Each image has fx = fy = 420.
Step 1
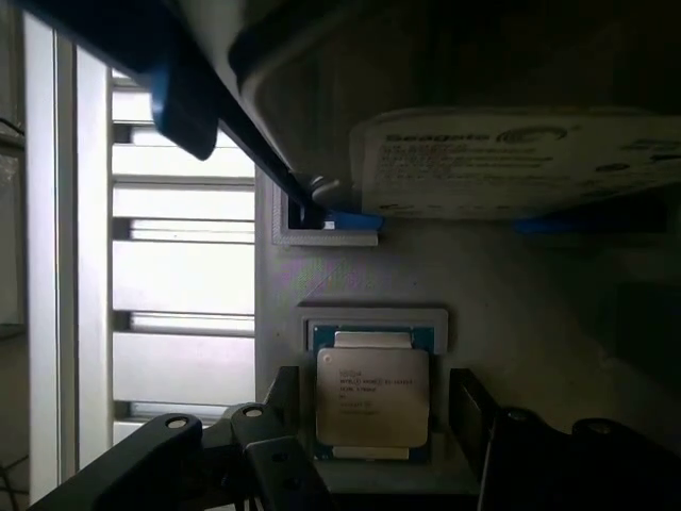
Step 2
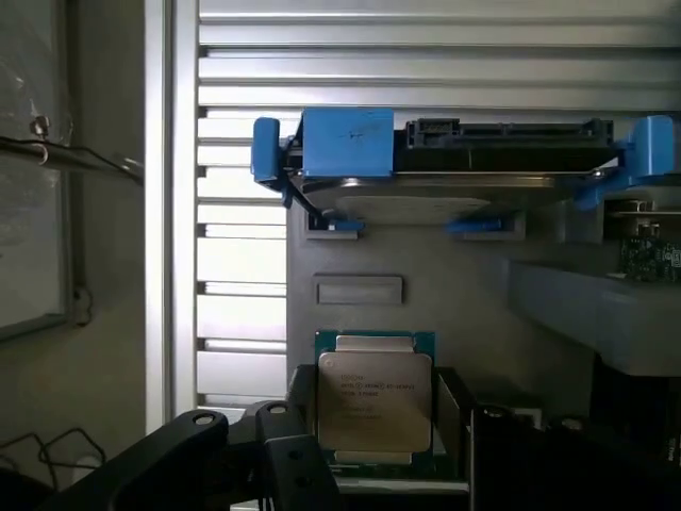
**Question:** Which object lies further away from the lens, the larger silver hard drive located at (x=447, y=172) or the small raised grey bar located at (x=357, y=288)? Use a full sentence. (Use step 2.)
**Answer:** Comparing the larger silver hard drive located at (x=447, y=172) with the small raised grey bar located at (x=357, y=288), the object at greater depth is the small raised grey bar.

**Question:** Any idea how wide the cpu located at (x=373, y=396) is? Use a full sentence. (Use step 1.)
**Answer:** The real width of the cpu located at (x=373, y=396) is roughly 4.2 cm.

